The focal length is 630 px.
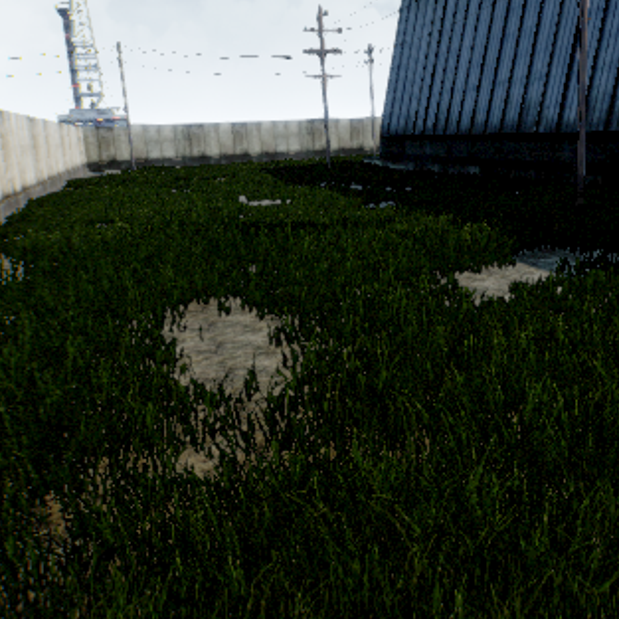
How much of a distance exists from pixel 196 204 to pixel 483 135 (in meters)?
14.7

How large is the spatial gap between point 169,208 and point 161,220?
2367 mm

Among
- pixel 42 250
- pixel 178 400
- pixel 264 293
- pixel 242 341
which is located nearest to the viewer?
pixel 178 400

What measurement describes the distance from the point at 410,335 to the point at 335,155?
2148 inches

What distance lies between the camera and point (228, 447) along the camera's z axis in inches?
221

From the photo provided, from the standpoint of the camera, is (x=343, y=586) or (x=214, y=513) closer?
(x=343, y=586)

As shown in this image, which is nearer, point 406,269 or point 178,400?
point 178,400

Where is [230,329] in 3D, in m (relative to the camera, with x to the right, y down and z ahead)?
(-1.02, 0.24, 8.94)

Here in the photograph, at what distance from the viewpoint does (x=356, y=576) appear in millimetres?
3222

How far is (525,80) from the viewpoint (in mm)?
25755

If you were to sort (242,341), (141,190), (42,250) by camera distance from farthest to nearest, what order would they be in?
(141,190) > (42,250) > (242,341)

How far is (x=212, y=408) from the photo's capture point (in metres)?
5.75

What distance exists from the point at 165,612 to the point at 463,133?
30825 mm

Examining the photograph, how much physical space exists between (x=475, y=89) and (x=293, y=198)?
12.4 metres

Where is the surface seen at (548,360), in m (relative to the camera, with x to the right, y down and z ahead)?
(2.36, 0.50, 5.97)

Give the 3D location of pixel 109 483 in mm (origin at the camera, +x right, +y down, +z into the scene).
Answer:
(-1389, 1230, 4879)

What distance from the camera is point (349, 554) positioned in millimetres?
3242

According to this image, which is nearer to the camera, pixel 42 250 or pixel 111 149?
pixel 42 250

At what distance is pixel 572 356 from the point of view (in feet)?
19.9

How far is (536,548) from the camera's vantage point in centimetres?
326

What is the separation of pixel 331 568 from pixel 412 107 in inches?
1476

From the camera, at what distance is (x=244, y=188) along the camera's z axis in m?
29.1

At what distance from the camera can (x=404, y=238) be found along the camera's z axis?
504 inches
